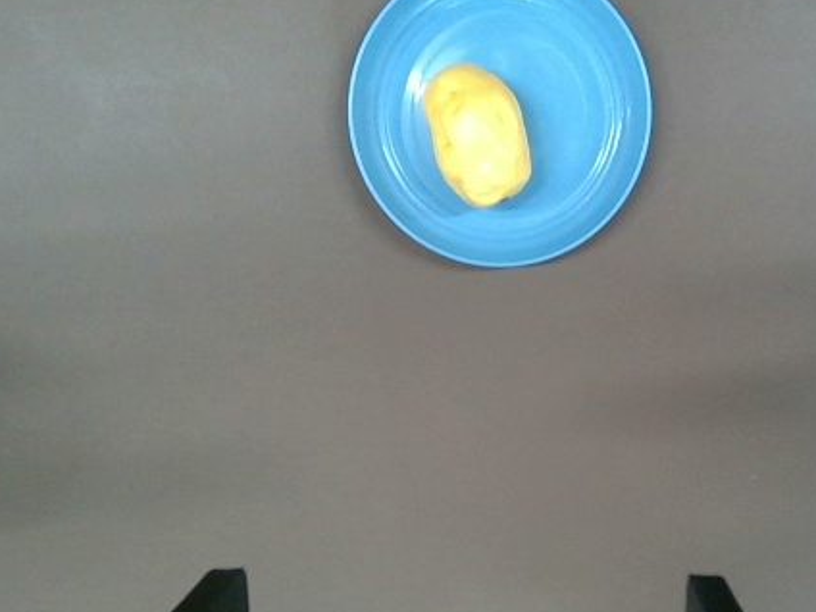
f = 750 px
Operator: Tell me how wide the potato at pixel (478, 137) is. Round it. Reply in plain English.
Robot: 6 cm, roughly.
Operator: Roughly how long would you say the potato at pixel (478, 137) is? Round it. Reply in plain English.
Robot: 9 cm, roughly.
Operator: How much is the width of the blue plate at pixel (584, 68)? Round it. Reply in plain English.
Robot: That'd be about 20 cm.
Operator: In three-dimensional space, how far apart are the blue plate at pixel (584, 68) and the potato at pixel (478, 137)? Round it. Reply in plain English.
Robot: I get 10 cm.
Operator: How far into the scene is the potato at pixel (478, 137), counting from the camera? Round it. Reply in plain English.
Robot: I'd estimate 46 cm.
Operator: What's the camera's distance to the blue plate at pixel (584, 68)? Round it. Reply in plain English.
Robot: About 50 cm.
